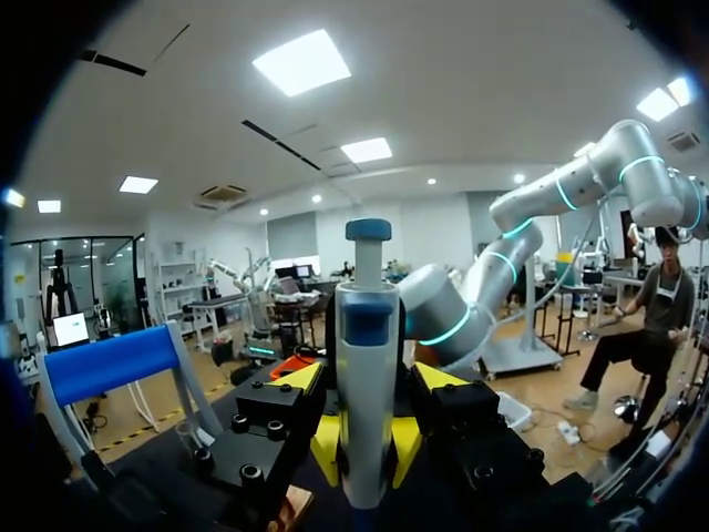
point 266,321 distance from viewpoint:
2.8 meters
point 485,200/point 345,143 farther from lens:
point 485,200
distance camera to point 565,226:
4.2 meters
point 225,183 range from camera:
3.1 meters
nearest to cam (point 443,294|point 309,222):
point 443,294
point 345,143 to point 266,321 straight line:
2.5 meters
